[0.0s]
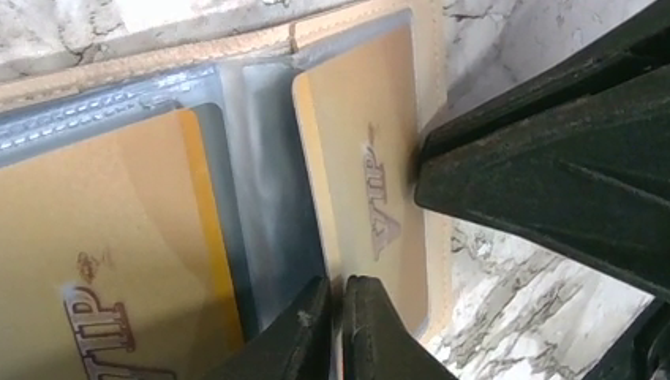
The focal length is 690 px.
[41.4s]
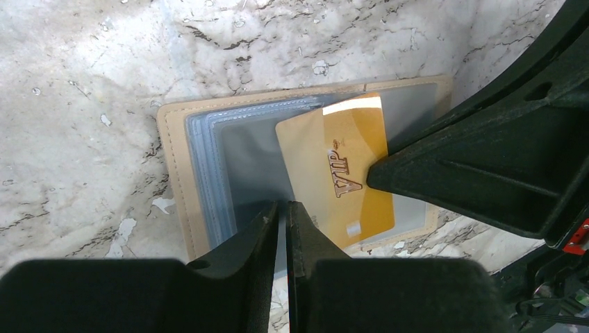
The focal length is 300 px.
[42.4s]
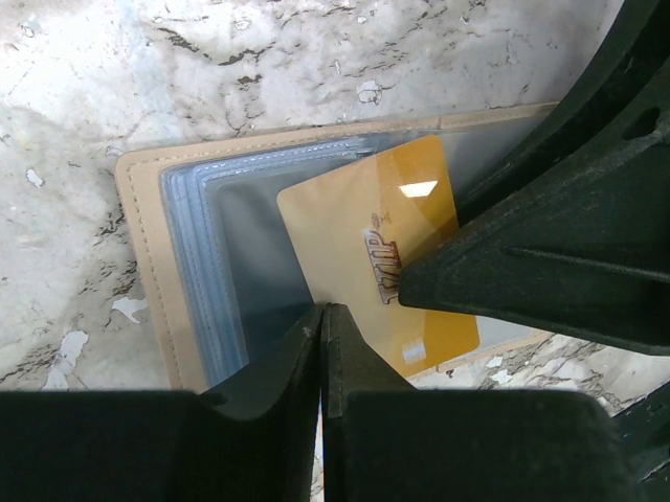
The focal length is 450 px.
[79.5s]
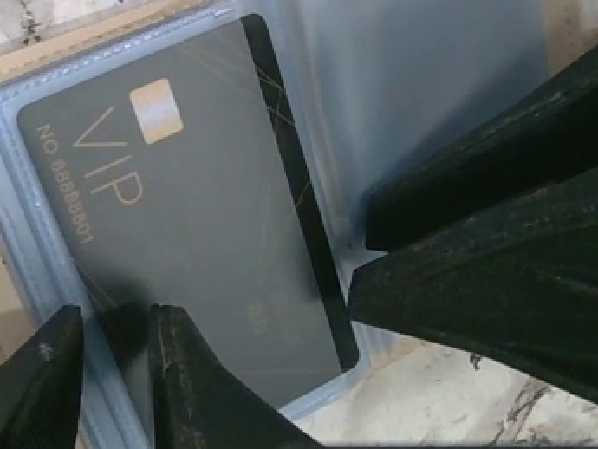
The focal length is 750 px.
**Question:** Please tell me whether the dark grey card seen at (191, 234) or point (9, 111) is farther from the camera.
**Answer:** the dark grey card seen at (191, 234)

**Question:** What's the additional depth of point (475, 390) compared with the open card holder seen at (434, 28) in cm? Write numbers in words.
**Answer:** four centimetres

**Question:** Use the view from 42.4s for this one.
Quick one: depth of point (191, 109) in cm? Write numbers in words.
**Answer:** thirteen centimetres

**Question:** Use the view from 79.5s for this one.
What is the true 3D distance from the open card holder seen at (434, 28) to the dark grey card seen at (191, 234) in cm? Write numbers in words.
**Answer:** eight centimetres

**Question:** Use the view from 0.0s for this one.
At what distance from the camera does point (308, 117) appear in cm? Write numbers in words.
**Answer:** fifteen centimetres

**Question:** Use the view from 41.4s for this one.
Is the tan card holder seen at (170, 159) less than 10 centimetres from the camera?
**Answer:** no

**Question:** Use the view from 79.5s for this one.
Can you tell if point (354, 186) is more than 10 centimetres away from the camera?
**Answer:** yes

